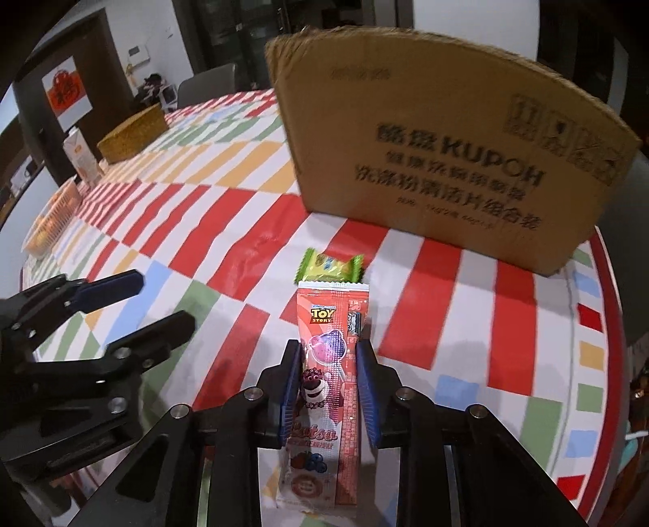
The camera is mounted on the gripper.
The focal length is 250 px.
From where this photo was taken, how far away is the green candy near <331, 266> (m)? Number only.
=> 0.167
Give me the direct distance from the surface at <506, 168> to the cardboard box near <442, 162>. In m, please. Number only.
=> 0.039
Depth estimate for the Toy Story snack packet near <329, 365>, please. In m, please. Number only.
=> 0.111
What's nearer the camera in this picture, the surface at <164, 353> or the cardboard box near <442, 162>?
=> surface at <164, 353>
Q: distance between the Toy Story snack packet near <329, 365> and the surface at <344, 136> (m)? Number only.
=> 0.131
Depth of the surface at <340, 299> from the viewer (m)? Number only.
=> 0.130
